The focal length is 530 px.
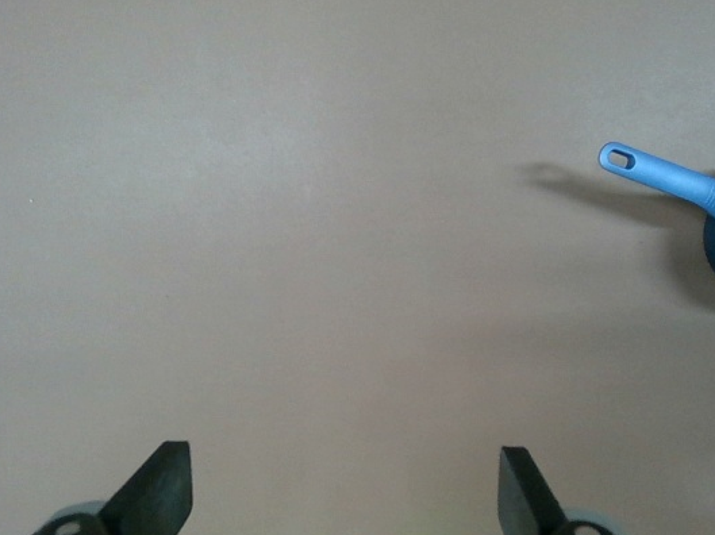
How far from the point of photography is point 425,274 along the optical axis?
25.50 inches

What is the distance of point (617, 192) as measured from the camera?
618mm

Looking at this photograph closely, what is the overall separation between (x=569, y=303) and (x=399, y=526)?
372 mm

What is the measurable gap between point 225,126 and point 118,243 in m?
0.202

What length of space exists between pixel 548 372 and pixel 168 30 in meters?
0.624

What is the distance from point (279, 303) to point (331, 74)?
0.934 ft

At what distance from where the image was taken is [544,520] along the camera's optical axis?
112 mm

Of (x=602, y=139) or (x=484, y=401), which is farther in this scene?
(x=484, y=401)

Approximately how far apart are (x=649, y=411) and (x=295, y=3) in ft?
2.182

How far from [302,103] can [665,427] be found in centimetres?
61.2

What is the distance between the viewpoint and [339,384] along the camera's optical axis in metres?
0.674

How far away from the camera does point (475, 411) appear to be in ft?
2.181

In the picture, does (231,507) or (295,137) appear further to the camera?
(231,507)

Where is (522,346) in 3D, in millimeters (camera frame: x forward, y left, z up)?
(650, -208, -100)

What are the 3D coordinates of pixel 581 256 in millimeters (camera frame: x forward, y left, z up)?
(631, -275, 14)

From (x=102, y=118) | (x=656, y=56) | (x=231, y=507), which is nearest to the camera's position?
(x=656, y=56)

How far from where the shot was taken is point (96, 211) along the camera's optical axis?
2.193ft

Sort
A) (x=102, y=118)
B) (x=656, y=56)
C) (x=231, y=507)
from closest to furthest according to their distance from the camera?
(x=656, y=56) < (x=102, y=118) < (x=231, y=507)

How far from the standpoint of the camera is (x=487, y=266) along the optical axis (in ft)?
2.103

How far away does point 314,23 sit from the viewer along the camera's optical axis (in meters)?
0.620

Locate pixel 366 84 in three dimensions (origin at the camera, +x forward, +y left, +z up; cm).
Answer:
(62.4, -1.2, 21.7)

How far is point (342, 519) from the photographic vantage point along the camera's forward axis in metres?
0.698
